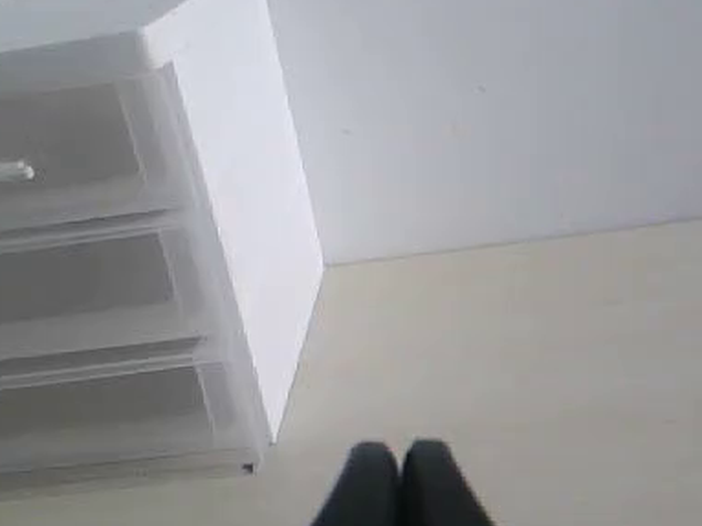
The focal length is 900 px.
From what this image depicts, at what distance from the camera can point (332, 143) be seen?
2.243ft

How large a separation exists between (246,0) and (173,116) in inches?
7.17

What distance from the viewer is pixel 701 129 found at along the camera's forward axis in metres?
0.651

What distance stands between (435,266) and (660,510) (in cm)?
32.5

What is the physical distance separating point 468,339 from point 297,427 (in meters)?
0.129

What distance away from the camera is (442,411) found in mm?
516

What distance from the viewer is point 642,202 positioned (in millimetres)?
681

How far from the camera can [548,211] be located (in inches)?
27.23

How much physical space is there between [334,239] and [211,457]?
0.252 metres

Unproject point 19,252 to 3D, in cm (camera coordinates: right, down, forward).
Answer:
(-16.7, -0.6, 47.1)

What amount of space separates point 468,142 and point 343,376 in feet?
0.693

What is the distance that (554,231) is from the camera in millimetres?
699

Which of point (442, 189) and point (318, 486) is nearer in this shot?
point (318, 486)

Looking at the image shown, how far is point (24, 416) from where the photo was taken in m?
0.518

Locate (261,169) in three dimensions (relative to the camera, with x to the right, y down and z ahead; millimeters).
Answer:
(-56, -58, 568)

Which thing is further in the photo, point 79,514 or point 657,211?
point 657,211

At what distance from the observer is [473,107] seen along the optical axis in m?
0.660

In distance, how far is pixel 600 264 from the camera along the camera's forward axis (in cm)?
64.6

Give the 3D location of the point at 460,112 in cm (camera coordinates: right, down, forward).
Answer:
(8.1, -11.1, 66.3)
